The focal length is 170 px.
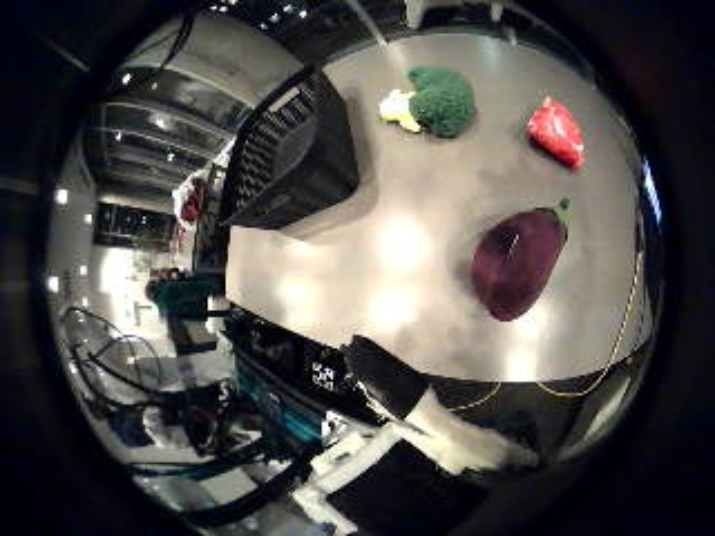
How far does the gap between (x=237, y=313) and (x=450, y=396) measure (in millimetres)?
1626

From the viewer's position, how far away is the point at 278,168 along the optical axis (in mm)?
425

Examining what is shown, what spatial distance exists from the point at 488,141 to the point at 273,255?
503 millimetres

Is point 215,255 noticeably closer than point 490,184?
No

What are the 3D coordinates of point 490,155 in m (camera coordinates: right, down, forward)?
(0.211, -0.170, 0.183)

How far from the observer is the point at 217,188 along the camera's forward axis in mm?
2185

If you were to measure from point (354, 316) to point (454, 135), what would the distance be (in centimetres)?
34.8

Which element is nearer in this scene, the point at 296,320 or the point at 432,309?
the point at 432,309

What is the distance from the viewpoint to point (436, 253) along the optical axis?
8.74 inches

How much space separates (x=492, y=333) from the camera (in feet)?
0.57

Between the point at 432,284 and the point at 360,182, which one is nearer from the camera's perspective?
the point at 432,284

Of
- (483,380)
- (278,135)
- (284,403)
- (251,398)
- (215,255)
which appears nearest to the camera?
(483,380)

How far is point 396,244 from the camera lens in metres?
0.25

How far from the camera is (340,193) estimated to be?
0.895ft

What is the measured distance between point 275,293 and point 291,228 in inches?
6.31

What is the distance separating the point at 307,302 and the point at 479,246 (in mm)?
305

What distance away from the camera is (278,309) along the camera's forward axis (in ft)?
1.22

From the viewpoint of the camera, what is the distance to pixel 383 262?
0.852ft

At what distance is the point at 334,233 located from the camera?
31.0 centimetres

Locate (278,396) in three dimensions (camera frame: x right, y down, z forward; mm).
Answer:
(-163, 282, 277)

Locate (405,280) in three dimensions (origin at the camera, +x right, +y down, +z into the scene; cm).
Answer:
(7.4, 2.4, 24.0)

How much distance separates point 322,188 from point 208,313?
147.7 cm

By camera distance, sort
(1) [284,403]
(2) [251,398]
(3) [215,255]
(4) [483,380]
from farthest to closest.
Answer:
(3) [215,255] → (2) [251,398] → (1) [284,403] → (4) [483,380]
